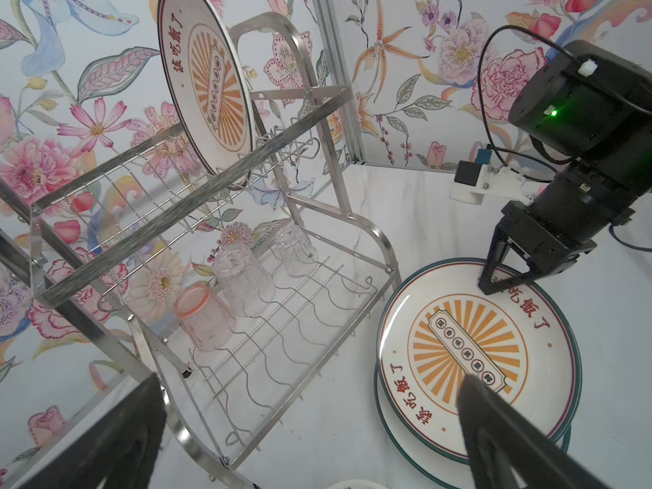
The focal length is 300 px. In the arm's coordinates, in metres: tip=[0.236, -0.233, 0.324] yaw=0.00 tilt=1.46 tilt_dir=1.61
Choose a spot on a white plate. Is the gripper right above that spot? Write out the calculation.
White plate: pixel (450, 332)
Where the gripper would land: below the image
Offset right in the image ≈ 0.101 m
Offset up in the image ≈ 0.181 m
Image right, in the arm's axes = (cos(yaw), sin(yaw)) = (cos(0.00), sin(0.00)) = (1.000, 0.000)
Image up, in the arm's axes = (-sin(yaw), cos(yaw)) = (0.000, 1.000)
Move = offset right · image right + offset up · image up = 0.101 · (1.000, 0.000) + 0.181 · (0.000, 1.000) = (0.101, 0.181) m
New position = tip + move = (0.236, -0.233) + (0.101, 0.181) = (0.337, -0.052) m
Length of the move = √(0.101² + 0.181²) = 0.207 m
Lined up (within 0.02 m)? 0.207 ≥ 0.02, so no
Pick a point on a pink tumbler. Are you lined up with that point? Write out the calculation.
Pink tumbler: pixel (207, 318)
Where the gripper would land: below the image
Offset right in the image ≈ -0.225 m
Offset up in the image ≈ 0.253 m
Image right, in the arm's axes = (cos(yaw), sin(yaw)) = (cos(0.00), sin(0.00)) = (1.000, 0.000)
Image up, in the arm's axes = (-sin(yaw), cos(yaw)) = (0.000, 1.000)
Move = offset right · image right + offset up · image up = -0.225 · (1.000, 0.000) + 0.253 · (0.000, 1.000) = (-0.225, 0.253) m
New position = tip + move = (0.236, -0.233) + (-0.225, 0.253) = (0.011, 0.020) m
Length of the move = √((-0.225)² + 0.253²) = 0.339 m
Lined up (within 0.02 m)? 0.339 ≥ 0.02, so no
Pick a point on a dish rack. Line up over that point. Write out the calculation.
Dish rack: pixel (231, 389)
Where the gripper would land: below the image
Offset right in the image ≈ -0.227 m
Offset up in the image ≈ 0.209 m
Image right, in the arm's axes = (cos(yaw), sin(yaw)) = (cos(0.00), sin(0.00)) = (1.000, 0.000)
Image up, in the arm's axes = (-sin(yaw), cos(yaw)) = (0.000, 1.000)
Move = offset right · image right + offset up · image up = -0.227 · (1.000, 0.000) + 0.209 · (0.000, 1.000) = (-0.227, 0.209) m
New position = tip + move = (0.236, -0.233) + (-0.227, 0.209) = (0.009, -0.024) m
Length of the move = √((-0.227)² + 0.209²) = 0.309 m
Lined up before moving (within 0.02 m)? 0.309 ≥ 0.02, so no
